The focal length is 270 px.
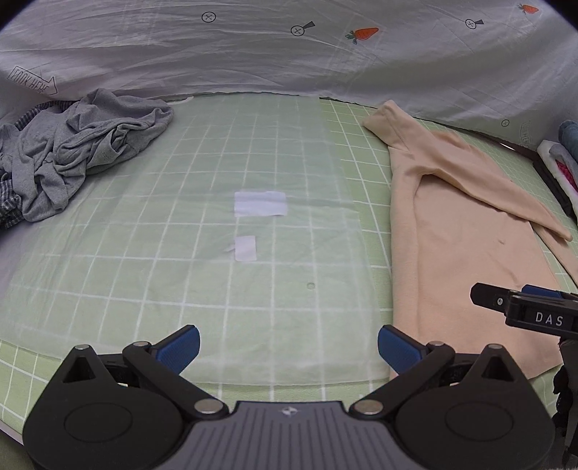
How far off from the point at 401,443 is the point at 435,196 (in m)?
0.372

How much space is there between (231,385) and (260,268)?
0.109m

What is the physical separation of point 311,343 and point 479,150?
0.571m

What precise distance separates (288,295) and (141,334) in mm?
134

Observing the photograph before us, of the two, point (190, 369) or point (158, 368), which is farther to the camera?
point (190, 369)

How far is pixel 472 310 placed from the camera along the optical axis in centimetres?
22.8

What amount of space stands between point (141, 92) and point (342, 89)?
0.457 metres

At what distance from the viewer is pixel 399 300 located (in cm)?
22.7

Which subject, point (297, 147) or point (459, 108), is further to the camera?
point (459, 108)

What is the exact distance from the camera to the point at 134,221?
10.77 inches

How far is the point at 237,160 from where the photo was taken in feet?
1.187

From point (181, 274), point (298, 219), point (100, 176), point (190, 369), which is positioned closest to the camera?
point (190, 369)

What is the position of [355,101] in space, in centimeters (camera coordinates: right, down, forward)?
(15.6, -31.6, 57.1)

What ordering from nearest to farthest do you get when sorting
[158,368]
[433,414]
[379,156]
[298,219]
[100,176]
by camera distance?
[433,414], [158,368], [298,219], [100,176], [379,156]

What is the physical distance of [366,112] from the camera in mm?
542

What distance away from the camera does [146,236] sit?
0.261 metres

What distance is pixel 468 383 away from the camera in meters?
0.057

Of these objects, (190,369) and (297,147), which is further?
(297,147)

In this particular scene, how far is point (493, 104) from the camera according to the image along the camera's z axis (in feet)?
1.664

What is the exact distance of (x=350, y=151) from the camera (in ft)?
1.337

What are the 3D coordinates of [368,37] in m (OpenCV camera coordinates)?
(0.175, -0.450, 0.472)

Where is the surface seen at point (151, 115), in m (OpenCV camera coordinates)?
(-0.238, -0.216, 0.400)

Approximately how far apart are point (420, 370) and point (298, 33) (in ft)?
2.070
